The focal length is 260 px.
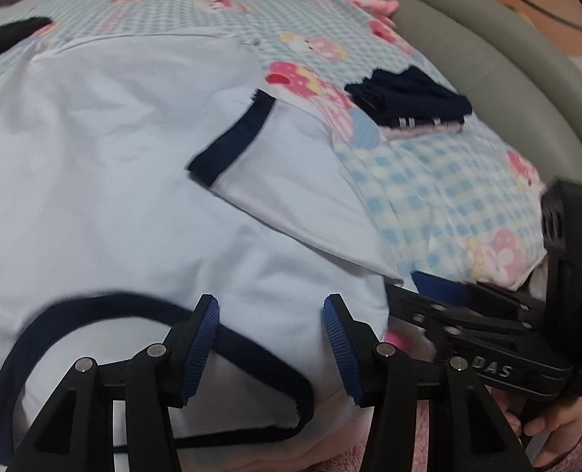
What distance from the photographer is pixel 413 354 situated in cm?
15.2

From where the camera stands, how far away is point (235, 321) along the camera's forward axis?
0.117 meters

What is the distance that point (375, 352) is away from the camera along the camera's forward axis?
7.8 centimetres

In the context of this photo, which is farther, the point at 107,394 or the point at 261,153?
the point at 261,153

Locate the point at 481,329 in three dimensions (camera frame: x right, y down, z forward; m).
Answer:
(0.099, 0.047, 0.100)

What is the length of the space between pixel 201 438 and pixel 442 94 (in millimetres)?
505

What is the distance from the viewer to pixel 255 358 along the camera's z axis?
0.112m

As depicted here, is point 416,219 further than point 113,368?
Yes

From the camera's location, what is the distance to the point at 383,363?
7.2 centimetres

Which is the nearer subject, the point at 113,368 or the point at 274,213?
the point at 113,368

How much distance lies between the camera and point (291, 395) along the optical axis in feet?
0.356

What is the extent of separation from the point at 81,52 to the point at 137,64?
11.7cm

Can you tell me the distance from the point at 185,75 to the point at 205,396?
283mm

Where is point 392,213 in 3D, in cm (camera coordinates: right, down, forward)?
(8.7, -1.9, 20.9)

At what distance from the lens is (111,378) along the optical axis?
5.9 cm

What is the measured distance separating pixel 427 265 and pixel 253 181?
6.15 inches

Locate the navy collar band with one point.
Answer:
[116,303]

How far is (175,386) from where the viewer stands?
0.062 meters
